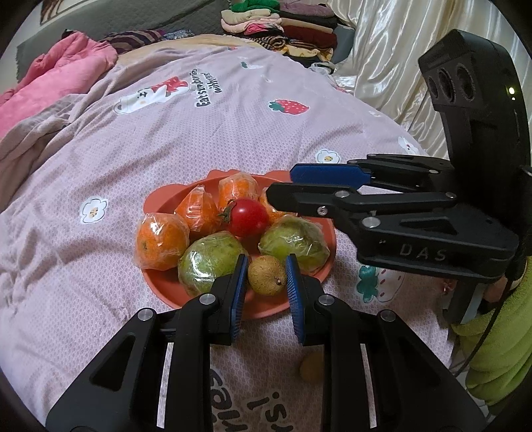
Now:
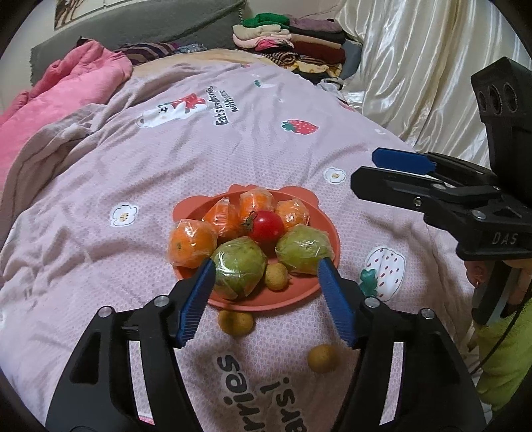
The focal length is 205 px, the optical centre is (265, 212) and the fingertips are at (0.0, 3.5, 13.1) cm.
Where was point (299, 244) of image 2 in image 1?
[287, 240]
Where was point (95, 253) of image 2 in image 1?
[65, 254]
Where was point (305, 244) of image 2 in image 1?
[293, 240]
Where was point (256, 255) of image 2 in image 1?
[236, 254]
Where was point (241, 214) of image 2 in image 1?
[220, 204]
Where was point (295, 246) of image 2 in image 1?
[282, 242]
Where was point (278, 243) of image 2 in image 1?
[262, 239]
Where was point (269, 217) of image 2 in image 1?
[251, 207]
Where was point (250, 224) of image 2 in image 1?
[228, 216]
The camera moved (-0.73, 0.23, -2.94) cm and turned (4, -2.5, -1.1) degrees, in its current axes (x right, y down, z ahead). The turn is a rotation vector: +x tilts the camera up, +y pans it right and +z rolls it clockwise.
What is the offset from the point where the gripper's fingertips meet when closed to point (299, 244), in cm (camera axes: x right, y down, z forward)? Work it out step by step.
In image 1: (287, 240)
Lens distortion: small
Without the rotation = (287, 240) rotated by (-4, 2.5, 1.1) degrees = (296, 255)
Shift in y = 255 - 244 = 11 px
Pixels from centre = 255 - 212 = 43 px
Depth = (focal length * move down - pixels from centre * move ahead) / shift = (205 * 0.23 - 43 * (-2.94)) / 11 = (47.15 - (-126.42)) / 11 = 173.57 / 11 = 15.8 cm
Right of the camera = (x - centre x) * depth / focal length = (299 - 265) * 15.8 / 205 = 2.6 cm
Down from the camera = (y - centre y) * depth / focal length = (244 - 212) * 15.8 / 205 = 2.5 cm
Offset = (right, down, depth) - fingertips = (2.6, 2.5, 15.8) - (0.0, 3.5, 13.1) = (2.6, -1.0, 2.7) cm
Between the fingers? no
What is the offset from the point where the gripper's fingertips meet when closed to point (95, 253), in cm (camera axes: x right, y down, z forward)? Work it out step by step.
In image 1: (65, 254)
Lens distortion: too large to triangulate
Depth ≈ 15.0 cm
Right of the camera ≈ -17.0 cm
Down from the camera ≈ 4.1 cm
Offset = (right, down, depth) - fingertips = (-17.0, 4.1, 15.0) - (0.0, 3.5, 13.1) = (-17.0, 0.6, 1.9) cm
Between the fingers? no
